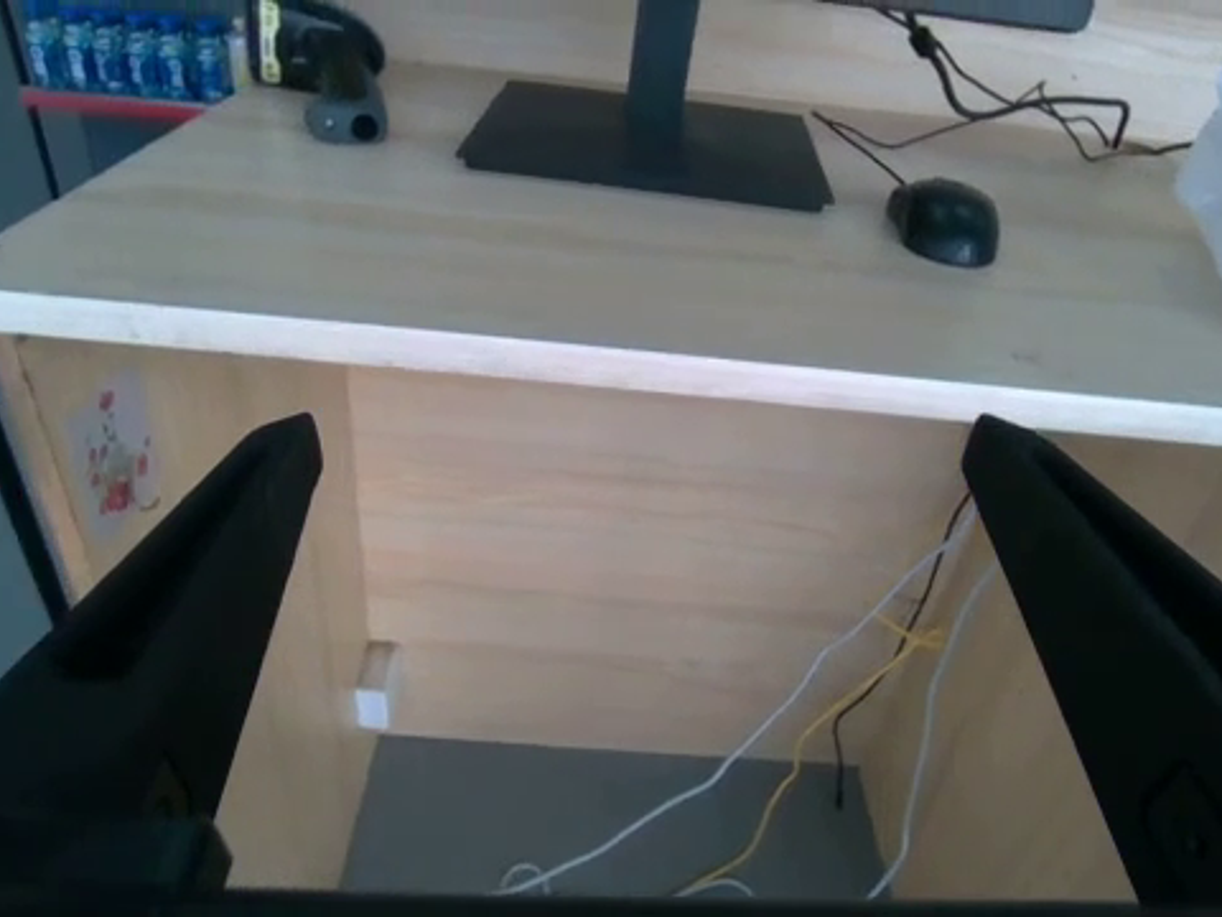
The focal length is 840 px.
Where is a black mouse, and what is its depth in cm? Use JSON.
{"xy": [940, 212], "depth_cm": 45.6}
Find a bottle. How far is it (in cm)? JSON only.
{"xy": [212, 54], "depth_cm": 127.1}
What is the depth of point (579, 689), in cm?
113.4
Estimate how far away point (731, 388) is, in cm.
36.1
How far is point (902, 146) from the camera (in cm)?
60.9
